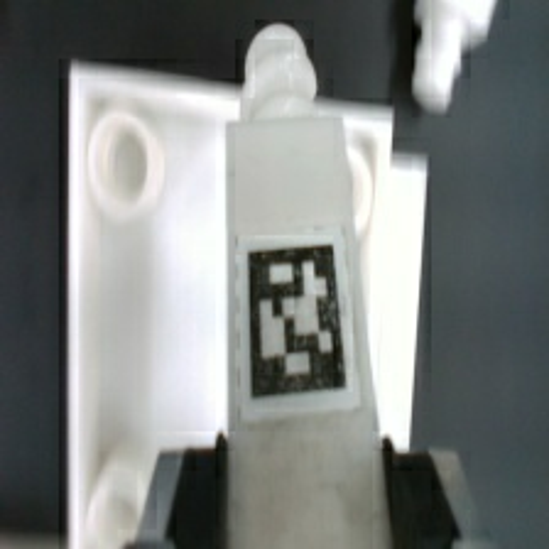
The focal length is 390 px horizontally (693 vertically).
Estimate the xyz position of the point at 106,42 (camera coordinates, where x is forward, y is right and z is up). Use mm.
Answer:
(217, -96, 71)

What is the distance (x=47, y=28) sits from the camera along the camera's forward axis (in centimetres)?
21.4

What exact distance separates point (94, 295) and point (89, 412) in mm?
38

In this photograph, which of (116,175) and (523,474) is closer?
(116,175)

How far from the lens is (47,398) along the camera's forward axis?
22.5cm

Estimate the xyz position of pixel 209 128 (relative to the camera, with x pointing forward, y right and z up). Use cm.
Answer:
(22.3, -4.0, 4.6)

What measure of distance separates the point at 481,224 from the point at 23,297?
273mm

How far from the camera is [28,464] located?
8.92 inches

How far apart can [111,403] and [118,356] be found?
0.016 m

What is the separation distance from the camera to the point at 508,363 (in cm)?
24.8

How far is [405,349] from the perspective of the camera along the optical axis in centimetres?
23.8

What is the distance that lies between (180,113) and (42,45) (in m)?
0.077

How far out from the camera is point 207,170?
225 millimetres

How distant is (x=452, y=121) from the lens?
23.6 cm

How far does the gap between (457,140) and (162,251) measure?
180 mm

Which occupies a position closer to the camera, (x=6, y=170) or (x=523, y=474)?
(x=6, y=170)

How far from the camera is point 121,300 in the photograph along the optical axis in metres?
0.225

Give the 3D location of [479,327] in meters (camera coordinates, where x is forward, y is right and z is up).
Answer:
(0.245, 0.126, -0.020)

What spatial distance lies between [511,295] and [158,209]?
21.9cm

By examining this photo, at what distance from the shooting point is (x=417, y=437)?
247mm
